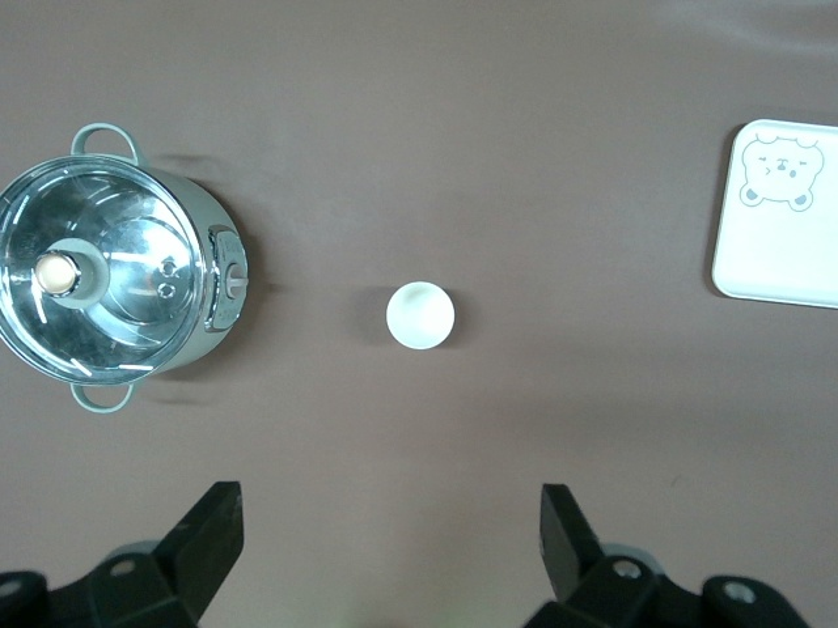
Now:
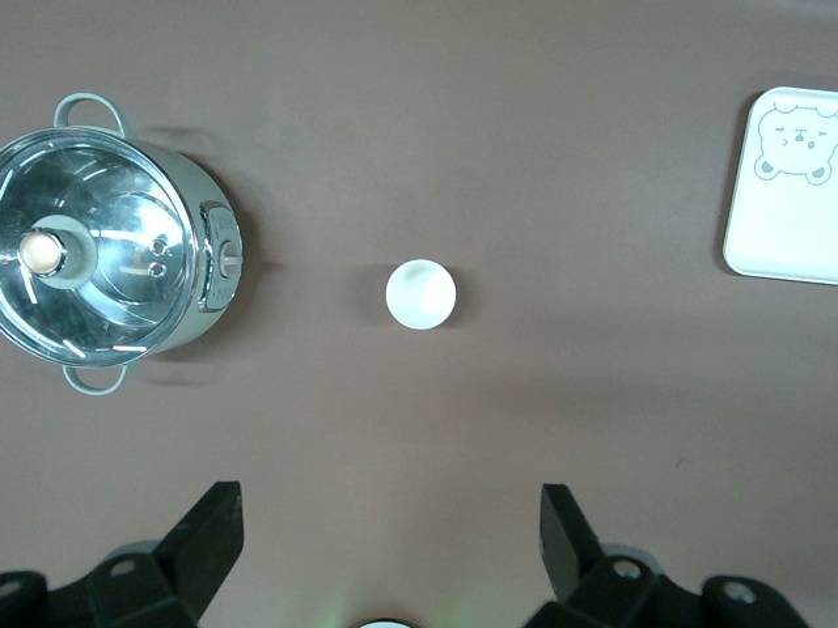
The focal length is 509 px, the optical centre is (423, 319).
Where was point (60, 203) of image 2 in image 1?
[73, 226]
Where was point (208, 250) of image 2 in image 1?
[216, 272]
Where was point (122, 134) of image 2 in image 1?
[136, 161]
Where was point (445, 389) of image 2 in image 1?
[444, 408]
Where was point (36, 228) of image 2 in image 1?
[51, 250]
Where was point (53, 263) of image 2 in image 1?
[67, 284]
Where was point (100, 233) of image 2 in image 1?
[110, 255]
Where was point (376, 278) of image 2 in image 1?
[377, 299]
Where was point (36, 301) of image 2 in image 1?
[46, 321]
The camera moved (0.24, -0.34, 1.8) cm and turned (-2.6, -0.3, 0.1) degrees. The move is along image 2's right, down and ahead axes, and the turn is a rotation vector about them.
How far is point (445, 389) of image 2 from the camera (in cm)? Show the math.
Same point in image 1: (444, 408)
Lens distortion: small
Corrected for the turn = (444, 408) rotated by (2.6, 0.3, -0.1) degrees = (447, 384)
Shift in y = 384 - 389 = -5 px, too small to triangulate
Estimated depth ~ 66.3 cm
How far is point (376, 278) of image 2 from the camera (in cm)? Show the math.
Same point in image 1: (377, 299)
Lens distortion: small
Corrected for the turn = (377, 299) rotated by (2.6, 0.3, -0.1) degrees = (380, 276)
Shift in x = 380 - 376 = 4 px, too small to triangulate
Estimated depth ~ 64.3 cm
